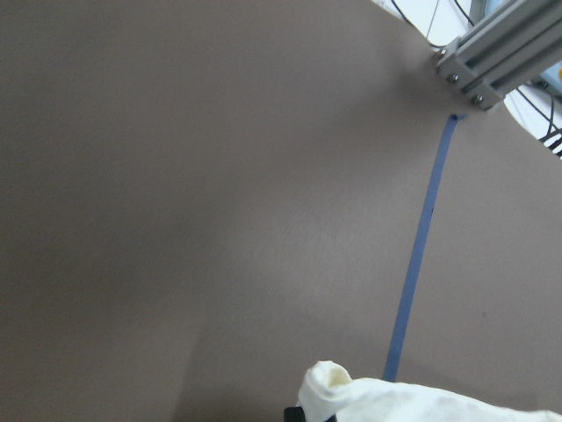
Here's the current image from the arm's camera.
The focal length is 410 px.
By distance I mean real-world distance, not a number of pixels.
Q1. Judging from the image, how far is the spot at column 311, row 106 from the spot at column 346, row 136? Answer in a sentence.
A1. Between the spot at column 311, row 106 and the spot at column 346, row 136, the distance is 35 mm.

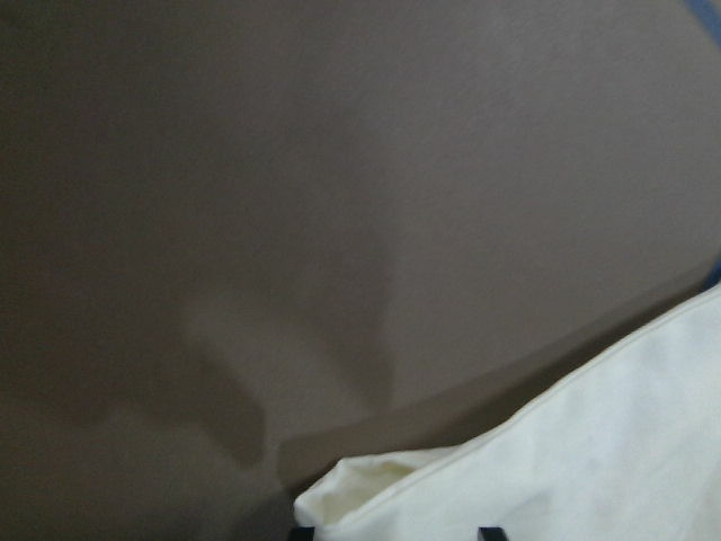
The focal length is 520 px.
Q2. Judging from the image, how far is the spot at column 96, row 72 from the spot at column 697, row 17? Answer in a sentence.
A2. Between the spot at column 96, row 72 and the spot at column 697, row 17, the distance is 243 mm.

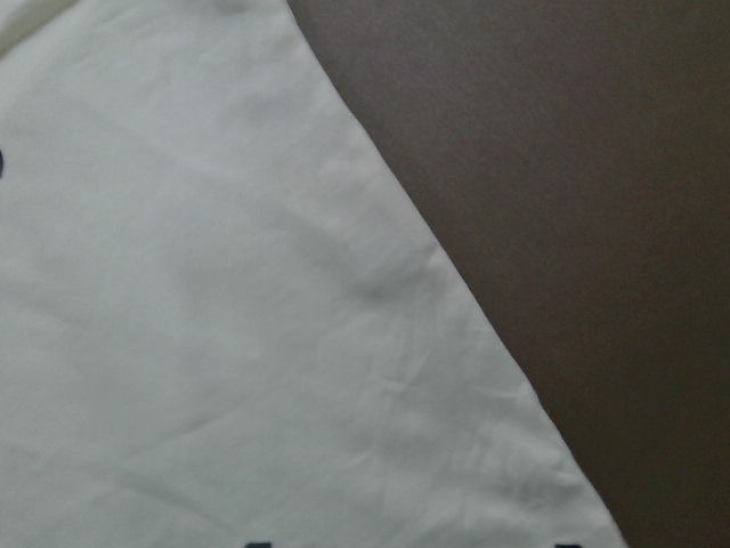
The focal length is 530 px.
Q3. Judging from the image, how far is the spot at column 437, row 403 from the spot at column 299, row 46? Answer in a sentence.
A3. Between the spot at column 437, row 403 and the spot at column 299, row 46, the distance is 154 mm.

